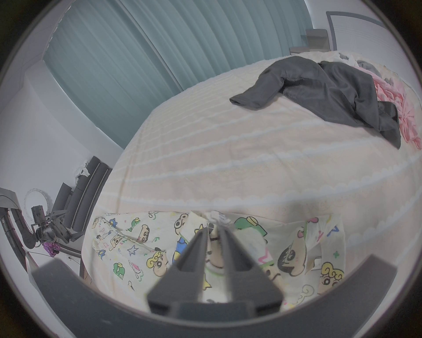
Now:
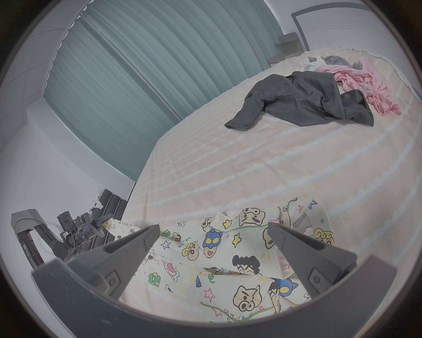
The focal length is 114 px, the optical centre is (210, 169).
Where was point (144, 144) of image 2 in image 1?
[139, 112]
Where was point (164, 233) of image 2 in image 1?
[135, 221]
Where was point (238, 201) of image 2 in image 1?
[230, 199]
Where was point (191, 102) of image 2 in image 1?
[196, 74]
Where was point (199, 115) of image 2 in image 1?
[203, 87]
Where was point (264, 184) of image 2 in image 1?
[271, 185]
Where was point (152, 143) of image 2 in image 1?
[147, 112]
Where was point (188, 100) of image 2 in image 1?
[194, 71]
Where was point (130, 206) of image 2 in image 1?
[110, 178]
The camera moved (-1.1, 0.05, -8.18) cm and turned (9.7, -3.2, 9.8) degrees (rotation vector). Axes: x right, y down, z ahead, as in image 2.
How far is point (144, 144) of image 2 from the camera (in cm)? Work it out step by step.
Same point in image 1: (139, 112)
Lens distortion: too large to triangulate
Estimated depth ≈ 159.9 cm
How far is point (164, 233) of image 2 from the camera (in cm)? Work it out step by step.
Same point in image 1: (135, 221)
Lens distortion: too large to triangulate
Estimated depth ≈ 30.9 cm
